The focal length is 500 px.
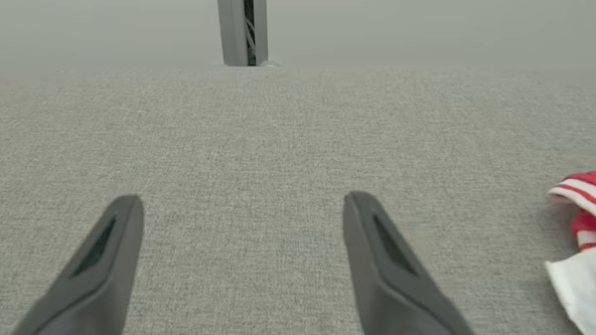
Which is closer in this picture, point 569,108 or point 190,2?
point 569,108

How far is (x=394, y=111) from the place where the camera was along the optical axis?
34.4 cm

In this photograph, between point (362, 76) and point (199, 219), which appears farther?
point (362, 76)

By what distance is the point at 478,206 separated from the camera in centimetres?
26.0

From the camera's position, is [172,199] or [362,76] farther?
[362,76]

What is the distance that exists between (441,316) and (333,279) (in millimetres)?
141

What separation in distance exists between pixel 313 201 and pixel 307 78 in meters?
0.169

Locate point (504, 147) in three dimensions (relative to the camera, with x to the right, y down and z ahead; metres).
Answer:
(0.119, -0.012, 0.307)

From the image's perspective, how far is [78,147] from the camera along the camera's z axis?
296mm

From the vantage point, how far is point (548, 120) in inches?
13.35

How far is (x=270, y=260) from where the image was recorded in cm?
22.4

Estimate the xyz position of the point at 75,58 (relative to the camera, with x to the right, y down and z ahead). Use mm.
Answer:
(-331, -163, 703)

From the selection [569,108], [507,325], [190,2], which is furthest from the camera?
[190,2]

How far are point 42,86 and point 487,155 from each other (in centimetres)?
33.6

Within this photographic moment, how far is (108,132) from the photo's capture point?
312 millimetres

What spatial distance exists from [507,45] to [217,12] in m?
0.398

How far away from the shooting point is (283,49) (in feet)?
2.364

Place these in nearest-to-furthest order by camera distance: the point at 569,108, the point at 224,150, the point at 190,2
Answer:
the point at 224,150
the point at 569,108
the point at 190,2

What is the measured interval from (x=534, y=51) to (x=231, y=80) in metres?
0.494

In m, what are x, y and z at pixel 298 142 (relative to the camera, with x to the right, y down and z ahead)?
(-0.001, -0.016, 0.307)

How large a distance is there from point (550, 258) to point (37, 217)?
24.4 centimetres

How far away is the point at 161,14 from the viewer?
674 mm

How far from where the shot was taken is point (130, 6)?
0.665 m
